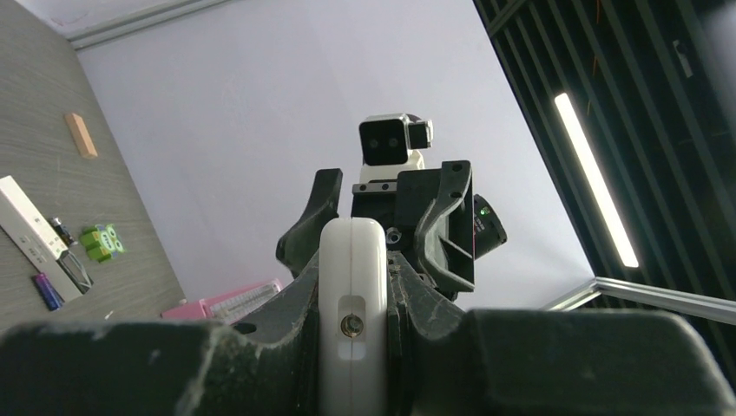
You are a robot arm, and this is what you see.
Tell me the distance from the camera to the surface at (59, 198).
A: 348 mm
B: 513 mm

B

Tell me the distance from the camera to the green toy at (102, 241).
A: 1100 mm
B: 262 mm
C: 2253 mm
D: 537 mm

D

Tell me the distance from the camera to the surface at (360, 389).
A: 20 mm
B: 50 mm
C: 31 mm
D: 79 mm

D

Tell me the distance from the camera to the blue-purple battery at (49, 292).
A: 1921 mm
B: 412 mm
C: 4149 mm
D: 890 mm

B

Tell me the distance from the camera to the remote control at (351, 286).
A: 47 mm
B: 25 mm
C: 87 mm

C

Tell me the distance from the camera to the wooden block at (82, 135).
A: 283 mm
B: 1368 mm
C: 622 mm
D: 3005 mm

C

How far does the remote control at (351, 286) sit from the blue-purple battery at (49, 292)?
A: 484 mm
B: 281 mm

A

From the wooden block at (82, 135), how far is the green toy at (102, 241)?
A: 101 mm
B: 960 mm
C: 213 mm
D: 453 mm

C

